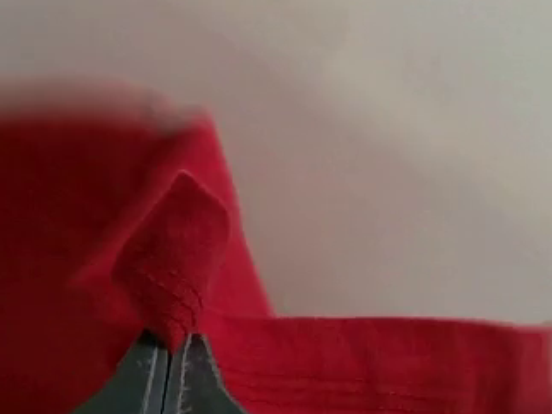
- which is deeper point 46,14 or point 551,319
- point 551,319
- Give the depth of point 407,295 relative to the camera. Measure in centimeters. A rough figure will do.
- 71 cm
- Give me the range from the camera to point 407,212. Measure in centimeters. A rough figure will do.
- 66 cm
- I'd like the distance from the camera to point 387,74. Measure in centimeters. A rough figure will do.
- 58 cm
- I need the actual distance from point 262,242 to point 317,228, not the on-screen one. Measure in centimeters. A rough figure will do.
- 5 cm
